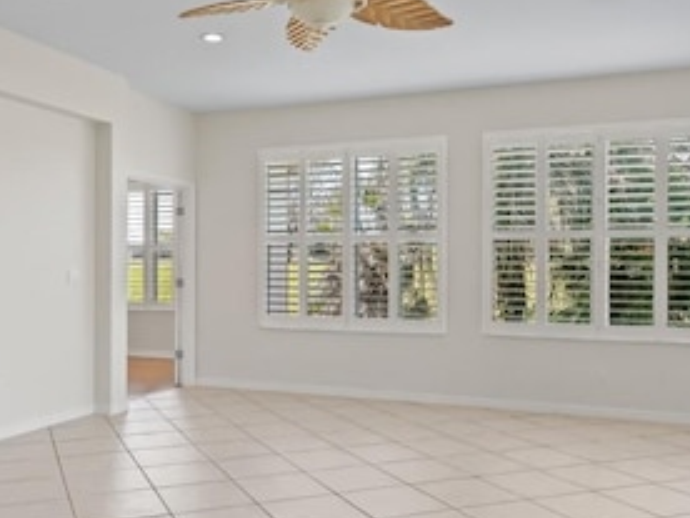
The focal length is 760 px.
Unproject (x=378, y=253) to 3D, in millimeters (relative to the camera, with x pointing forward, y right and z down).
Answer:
(7118, 292, -41)

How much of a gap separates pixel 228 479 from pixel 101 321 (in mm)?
2409

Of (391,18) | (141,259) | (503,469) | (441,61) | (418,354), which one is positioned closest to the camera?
(391,18)

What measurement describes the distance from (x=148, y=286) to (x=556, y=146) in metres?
5.61

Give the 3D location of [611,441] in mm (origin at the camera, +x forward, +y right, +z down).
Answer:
(5518, 1862, 1295)

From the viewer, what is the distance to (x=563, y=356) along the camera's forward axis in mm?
6509

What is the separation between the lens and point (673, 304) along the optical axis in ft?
20.4

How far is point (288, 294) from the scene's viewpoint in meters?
7.40

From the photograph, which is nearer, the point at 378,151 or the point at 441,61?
the point at 441,61

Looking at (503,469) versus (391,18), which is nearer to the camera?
(391,18)

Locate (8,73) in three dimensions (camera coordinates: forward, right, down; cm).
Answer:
(505, -230, -126)

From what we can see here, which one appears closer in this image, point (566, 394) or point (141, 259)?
point (566, 394)

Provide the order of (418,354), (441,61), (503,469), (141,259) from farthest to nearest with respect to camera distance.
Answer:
(141,259)
(418,354)
(441,61)
(503,469)

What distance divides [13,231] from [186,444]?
1.96 meters

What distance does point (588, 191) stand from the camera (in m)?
6.43

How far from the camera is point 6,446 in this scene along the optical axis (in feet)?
16.3

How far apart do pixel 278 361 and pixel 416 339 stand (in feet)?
4.60

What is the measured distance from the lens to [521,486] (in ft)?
14.2

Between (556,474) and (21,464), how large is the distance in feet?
10.7

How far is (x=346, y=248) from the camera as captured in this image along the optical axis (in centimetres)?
722

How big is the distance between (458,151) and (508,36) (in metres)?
1.70

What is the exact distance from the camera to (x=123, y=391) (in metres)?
6.29

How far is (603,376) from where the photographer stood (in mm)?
6395
